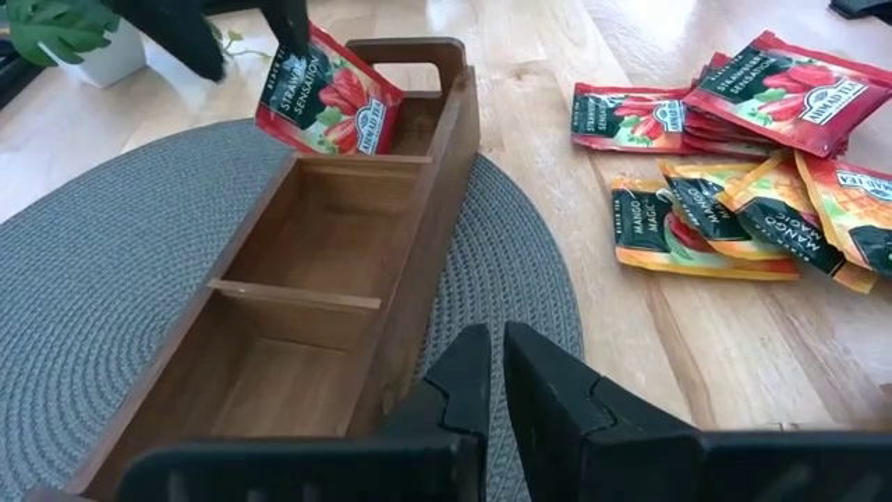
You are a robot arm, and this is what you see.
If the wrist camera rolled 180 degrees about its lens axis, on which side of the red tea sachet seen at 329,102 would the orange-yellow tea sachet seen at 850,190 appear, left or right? left
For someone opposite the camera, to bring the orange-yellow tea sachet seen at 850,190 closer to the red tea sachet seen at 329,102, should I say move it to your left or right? right
